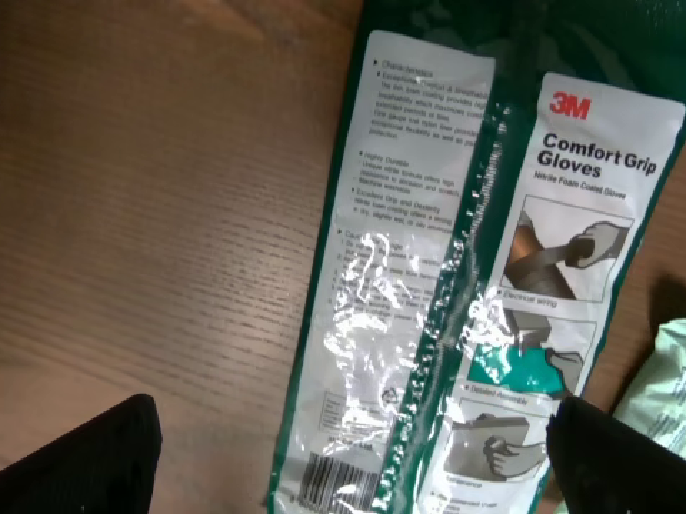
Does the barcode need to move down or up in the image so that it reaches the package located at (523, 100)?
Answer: Up
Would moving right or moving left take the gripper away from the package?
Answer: Left
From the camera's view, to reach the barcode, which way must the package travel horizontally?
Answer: Left
